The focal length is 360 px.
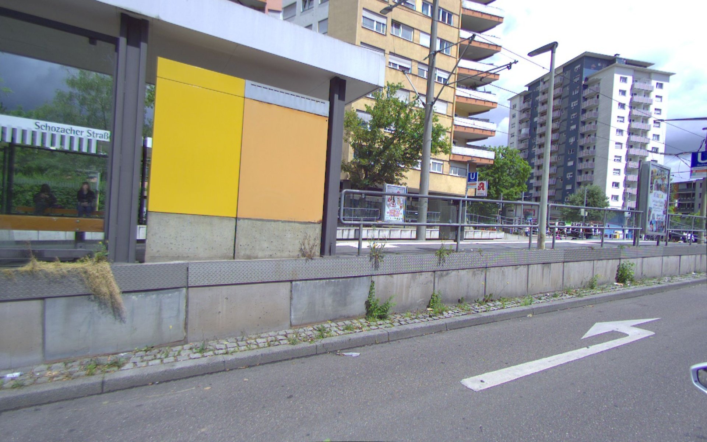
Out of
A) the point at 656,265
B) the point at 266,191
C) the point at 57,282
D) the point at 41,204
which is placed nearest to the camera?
the point at 57,282

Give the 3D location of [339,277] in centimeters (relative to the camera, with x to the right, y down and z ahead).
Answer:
(-23, 70, 495)

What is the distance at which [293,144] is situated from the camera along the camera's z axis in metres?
4.57

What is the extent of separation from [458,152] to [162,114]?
3475cm

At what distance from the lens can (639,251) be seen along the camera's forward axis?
944cm

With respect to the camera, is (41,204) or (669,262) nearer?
(669,262)

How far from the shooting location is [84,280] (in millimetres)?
3441

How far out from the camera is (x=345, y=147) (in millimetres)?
30495

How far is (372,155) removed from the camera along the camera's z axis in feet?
88.7

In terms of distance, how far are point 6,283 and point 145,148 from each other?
1627mm

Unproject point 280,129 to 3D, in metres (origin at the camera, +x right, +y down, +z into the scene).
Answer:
(-0.94, -1.13, 4.49)

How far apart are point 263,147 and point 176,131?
0.94 meters

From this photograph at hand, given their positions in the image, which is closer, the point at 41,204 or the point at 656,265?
the point at 656,265

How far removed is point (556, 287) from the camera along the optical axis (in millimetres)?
7312

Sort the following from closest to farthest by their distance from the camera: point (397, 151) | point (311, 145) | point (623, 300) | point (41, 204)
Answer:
point (311, 145) → point (623, 300) → point (41, 204) → point (397, 151)

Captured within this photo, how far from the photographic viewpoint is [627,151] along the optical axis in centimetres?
7921

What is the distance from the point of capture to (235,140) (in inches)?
165

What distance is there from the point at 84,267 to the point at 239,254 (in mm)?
1467

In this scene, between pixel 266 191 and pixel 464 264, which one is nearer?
pixel 266 191

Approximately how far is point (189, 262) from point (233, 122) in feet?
5.22

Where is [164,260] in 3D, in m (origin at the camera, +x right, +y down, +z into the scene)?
(-2.03, 0.38, 3.83)

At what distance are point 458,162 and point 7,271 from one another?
120 feet

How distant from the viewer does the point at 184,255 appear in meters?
3.94
